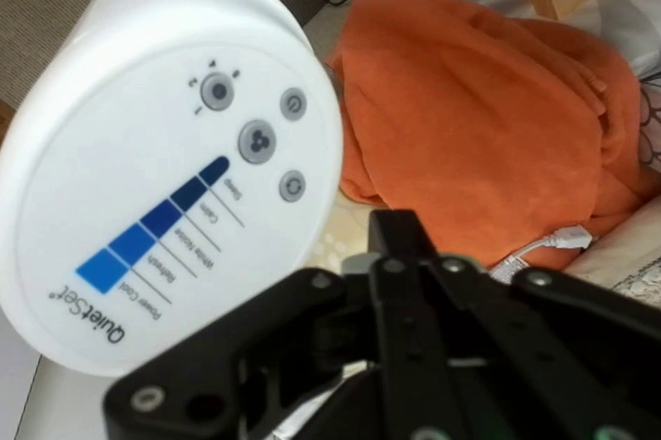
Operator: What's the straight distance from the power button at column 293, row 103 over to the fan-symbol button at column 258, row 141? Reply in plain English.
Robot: Straight-line distance, the power button at column 293, row 103 to the fan-symbol button at column 258, row 141: 0.8 inches.
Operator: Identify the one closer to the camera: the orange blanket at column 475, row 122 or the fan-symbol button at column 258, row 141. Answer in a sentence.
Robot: Of the orange blanket and the fan-symbol button at column 258, row 141, the camera is closer to the fan-symbol button.
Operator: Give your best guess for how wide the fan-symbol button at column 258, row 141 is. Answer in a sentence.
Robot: The fan-symbol button at column 258, row 141 is approximately 0.6 inches in width.
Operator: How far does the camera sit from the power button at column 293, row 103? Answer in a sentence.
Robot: The z-distance from the camera to the power button at column 293, row 103 is 7.7 inches.
